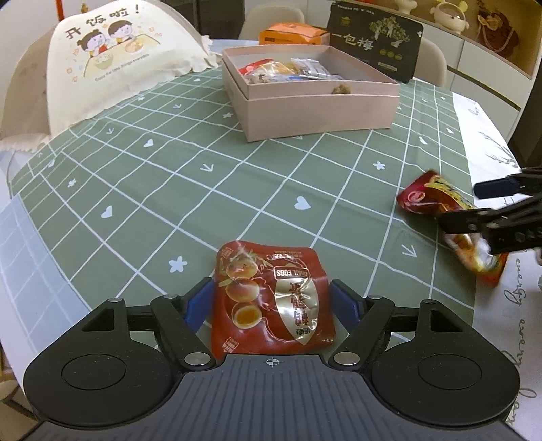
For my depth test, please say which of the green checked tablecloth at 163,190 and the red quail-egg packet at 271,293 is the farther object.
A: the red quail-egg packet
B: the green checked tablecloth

B

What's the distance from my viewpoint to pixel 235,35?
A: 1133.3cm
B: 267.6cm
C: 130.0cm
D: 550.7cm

C

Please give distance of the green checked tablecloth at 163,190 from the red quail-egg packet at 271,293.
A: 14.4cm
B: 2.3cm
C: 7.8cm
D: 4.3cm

A

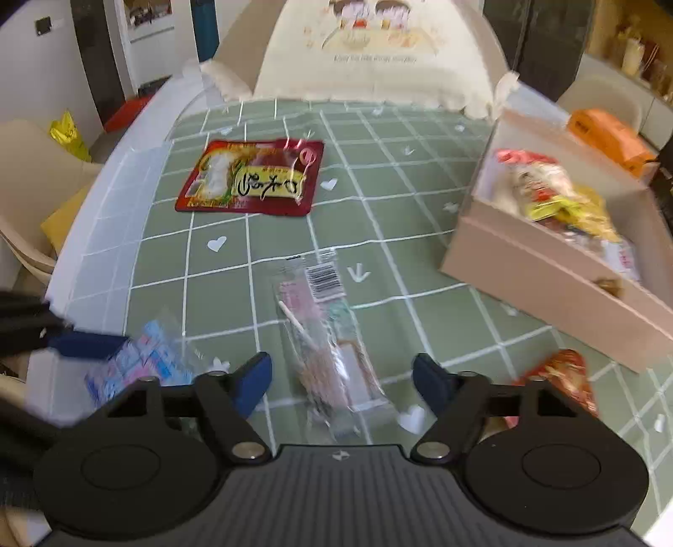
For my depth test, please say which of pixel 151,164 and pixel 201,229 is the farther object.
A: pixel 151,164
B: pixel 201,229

A

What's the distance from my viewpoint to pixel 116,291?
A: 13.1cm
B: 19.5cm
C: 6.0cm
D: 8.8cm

B

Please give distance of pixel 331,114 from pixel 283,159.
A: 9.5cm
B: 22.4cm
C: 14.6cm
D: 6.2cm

C

